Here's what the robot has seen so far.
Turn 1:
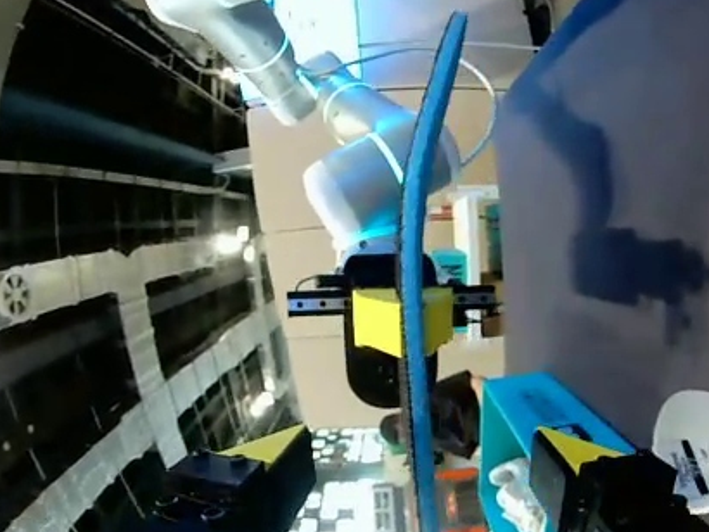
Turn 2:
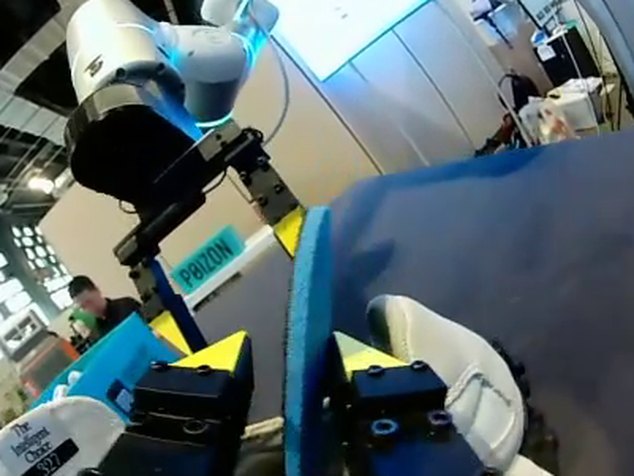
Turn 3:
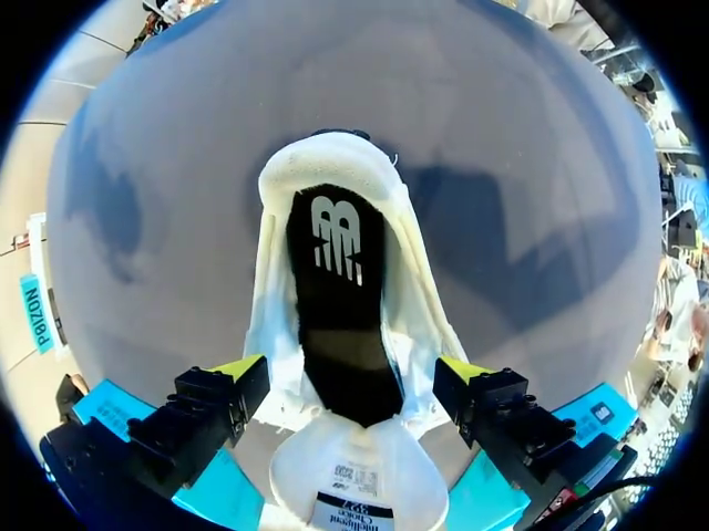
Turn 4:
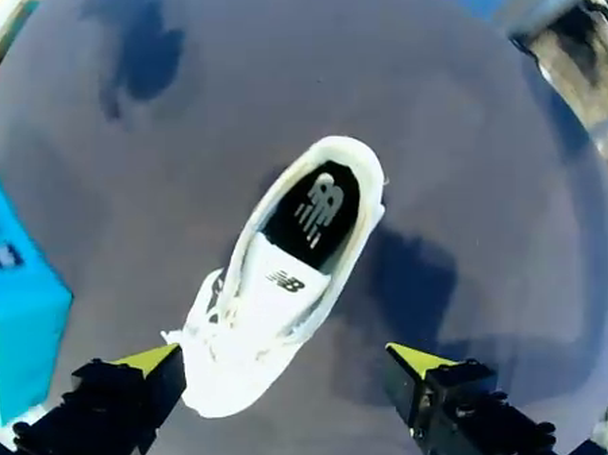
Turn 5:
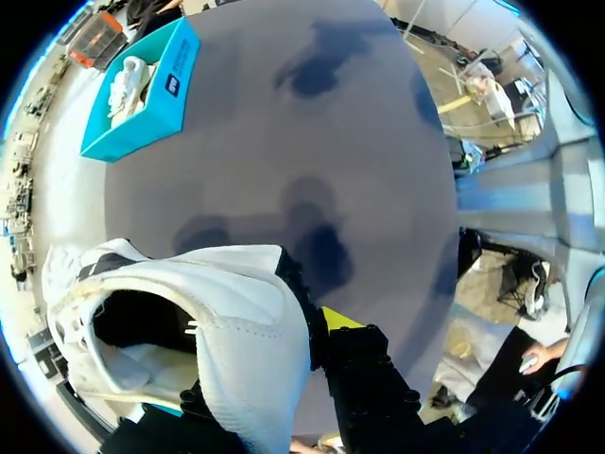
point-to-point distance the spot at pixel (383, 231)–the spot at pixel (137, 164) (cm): 63
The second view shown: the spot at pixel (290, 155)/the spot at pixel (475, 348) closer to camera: spot at pixel (475, 348)
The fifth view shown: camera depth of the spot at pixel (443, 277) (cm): 39
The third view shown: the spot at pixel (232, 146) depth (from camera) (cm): 16
